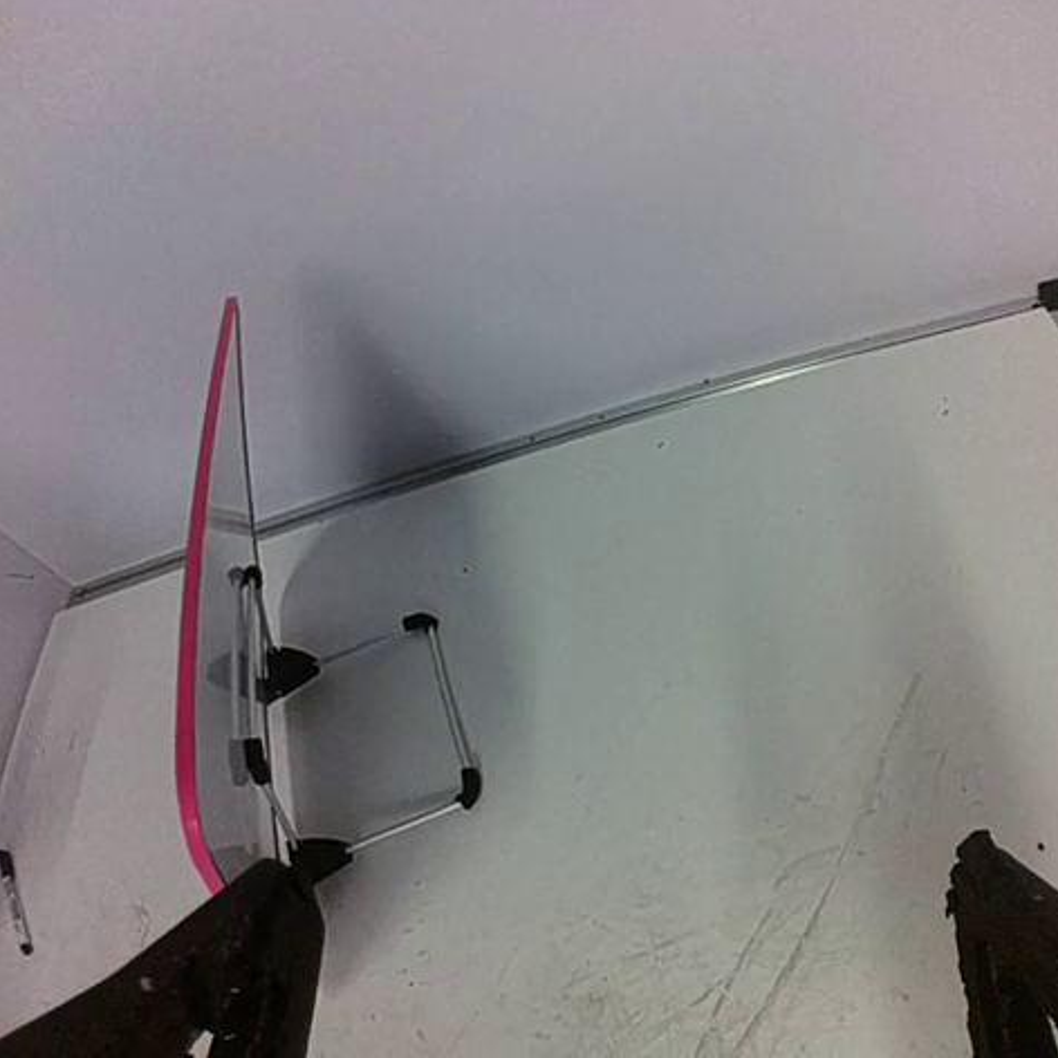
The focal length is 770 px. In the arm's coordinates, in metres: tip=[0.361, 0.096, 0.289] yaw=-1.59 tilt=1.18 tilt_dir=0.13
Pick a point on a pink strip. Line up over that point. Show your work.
Pink strip: at (187, 790)
Where the gripper would land: (852, 999)
Error right in the picture ~ -0.167 m
Error up in the picture ~ 0.046 m
Picture right, in the arm's axes = (cos(yaw), sin(yaw)) = (cos(-1.59), sin(-1.59)) = (-0.019, -1.000)
Picture up, in the arm's axes = (-sin(yaw), cos(yaw)) = (1.000, -0.019)
Move = error right * picture right + error up * picture up = -0.167 * (-0.019, -1.000) + 0.046 * (1.000, -0.019) = (0.049, 0.166) m
New position = tip + move = (0.361, 0.096) + (0.049, 0.166) = (0.410, 0.262) m
Length of the move = sqrt(0.049**2 + 0.166**2) = 0.173 m
Lined up already (within 0.02 m)? 0.173 >= 0.02, so no
